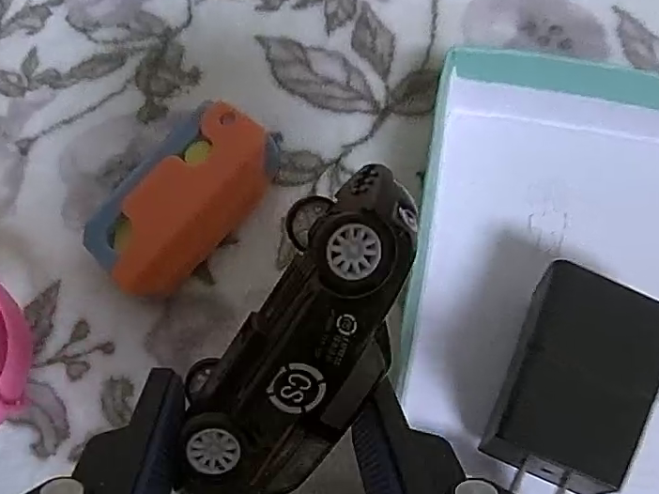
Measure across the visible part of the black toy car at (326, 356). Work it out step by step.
Physical span ~ 2.7 cm
Opposite edges: (253, 311), (375, 386)
Span in pixels = sqrt((375 - 253)**2 + (386 - 311)**2) = 143 px
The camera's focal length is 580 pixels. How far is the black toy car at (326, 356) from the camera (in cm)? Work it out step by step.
Depth = focal length * physical span / span in pixels = 580 * 2.7 / 143 = 11.0 cm
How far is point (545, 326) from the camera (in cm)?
13.2
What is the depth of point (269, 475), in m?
0.103
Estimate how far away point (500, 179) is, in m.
0.182
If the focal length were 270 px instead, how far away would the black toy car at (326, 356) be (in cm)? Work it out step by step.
Depth = focal length * physical span / span in pixels = 270 * 2.7 / 143 = 5.1 cm
